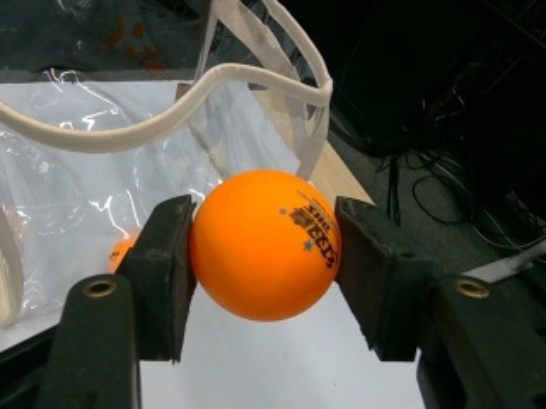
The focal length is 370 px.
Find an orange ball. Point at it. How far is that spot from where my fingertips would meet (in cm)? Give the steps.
Where the fingertips would meet: pixel (262, 232), depth ≈ 11.2 cm
Orange ball: pixel (265, 242), depth ≈ 8.5 cm
Ahead = object depth − fingertip depth = 8.5 − 11.2 = -2.7 cm
Right of the fingertips ≈ -0.1 cm
Down from the fingertips ≈ 0.0 cm
Straight-line distance = √(ahead² + right² + down²) = √((-2.7)² + (-0.1)² + 0.0²) = 2.7 cm
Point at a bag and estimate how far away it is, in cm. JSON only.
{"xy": [139, 97], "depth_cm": 45.8}
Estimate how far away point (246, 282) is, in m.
0.09
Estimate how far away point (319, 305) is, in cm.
36.1
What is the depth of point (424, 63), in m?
1.36
